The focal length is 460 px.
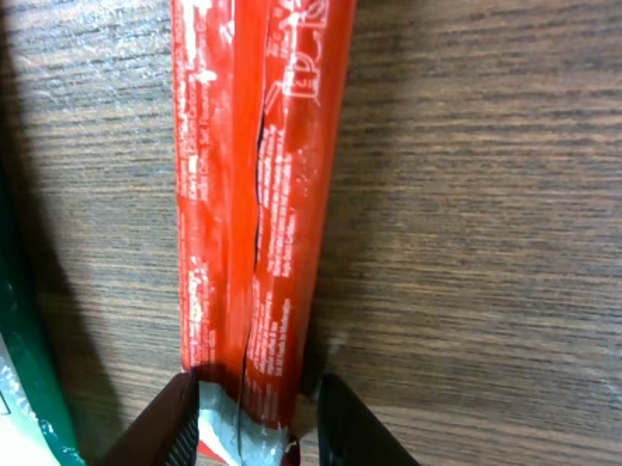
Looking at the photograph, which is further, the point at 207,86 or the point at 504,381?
the point at 504,381

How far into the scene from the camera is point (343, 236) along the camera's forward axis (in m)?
0.084

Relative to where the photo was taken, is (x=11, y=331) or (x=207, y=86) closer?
(x=207, y=86)

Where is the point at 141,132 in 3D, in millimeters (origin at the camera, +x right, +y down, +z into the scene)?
(-32, -19, 83)

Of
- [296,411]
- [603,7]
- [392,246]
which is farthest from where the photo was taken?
[296,411]

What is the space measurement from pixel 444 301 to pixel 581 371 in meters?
0.026

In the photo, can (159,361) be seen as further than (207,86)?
Yes

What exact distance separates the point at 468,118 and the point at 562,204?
0.019 m

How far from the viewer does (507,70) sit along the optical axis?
6.7 cm

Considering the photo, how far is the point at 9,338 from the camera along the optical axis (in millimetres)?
95

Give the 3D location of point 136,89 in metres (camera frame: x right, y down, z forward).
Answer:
(-0.032, -0.026, 0.079)

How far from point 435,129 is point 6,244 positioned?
3.62 inches

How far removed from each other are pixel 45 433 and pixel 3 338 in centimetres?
3.0

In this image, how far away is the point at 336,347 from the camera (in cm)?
9.5

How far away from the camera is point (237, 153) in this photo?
2.81 inches

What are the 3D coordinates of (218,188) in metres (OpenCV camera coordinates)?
(-0.016, -0.007, 0.075)

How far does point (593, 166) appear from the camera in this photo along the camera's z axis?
0.230 feet

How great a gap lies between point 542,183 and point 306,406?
0.218 feet

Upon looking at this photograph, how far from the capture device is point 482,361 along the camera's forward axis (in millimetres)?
88

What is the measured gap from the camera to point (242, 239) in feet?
0.251

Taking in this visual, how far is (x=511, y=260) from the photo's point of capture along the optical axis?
7.9 centimetres

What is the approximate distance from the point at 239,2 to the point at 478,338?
0.228ft

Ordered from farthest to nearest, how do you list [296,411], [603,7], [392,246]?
1. [296,411]
2. [392,246]
3. [603,7]
